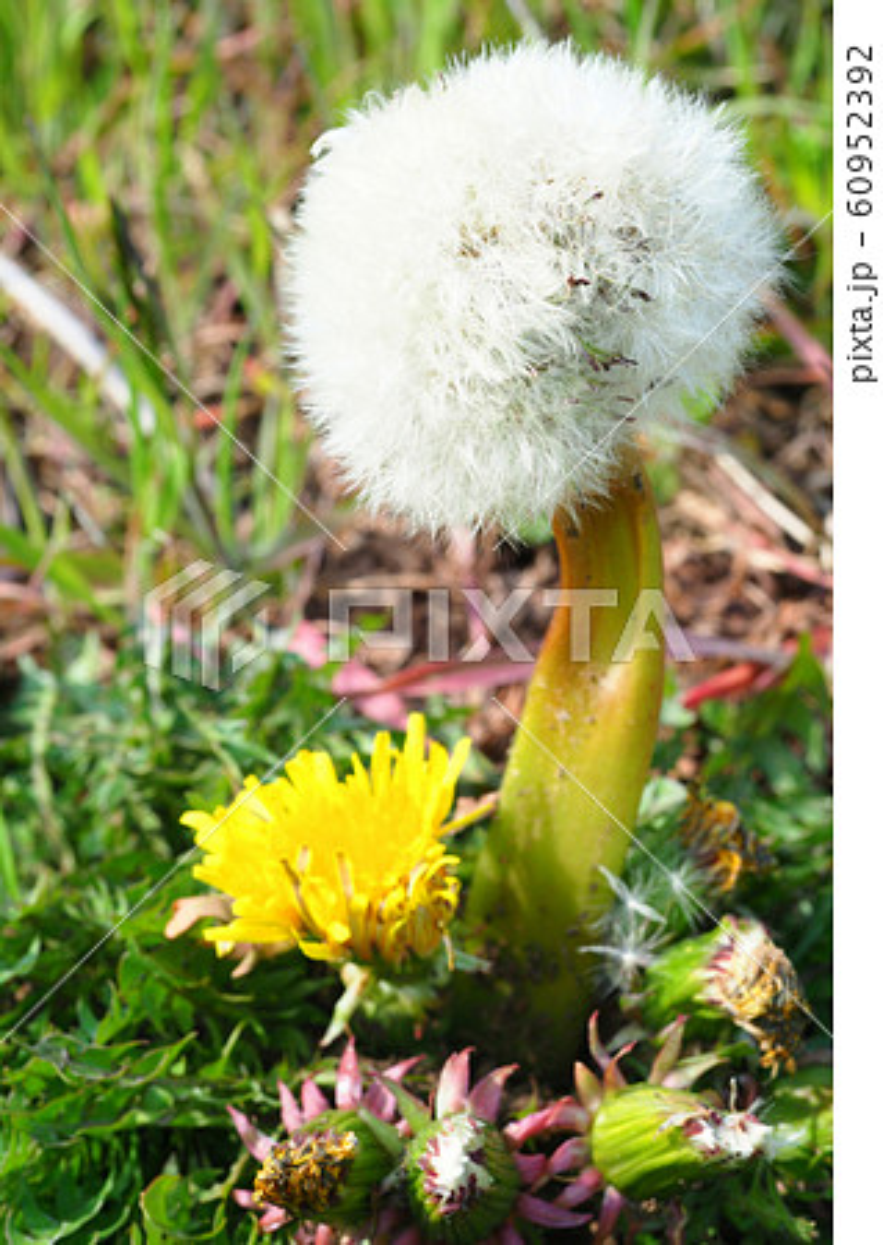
Can you estimate how wide the yellow dandelion flower located at column 339, row 853 actually is?
A) 1.4 inches
B) 6.7 inches
C) 3.0 inches
D) 0.6 inches
Answer:
A
Which measures more along its longest side: the green flower bud located at column 668, row 1141 or the fasciated thick stem located at column 571, row 778?
A) the green flower bud
B) the fasciated thick stem
Answer:
B
Could you tell me the width of the white fluffy sphere?
A) 1.6 inches
B) 2.5 inches
Answer:
B
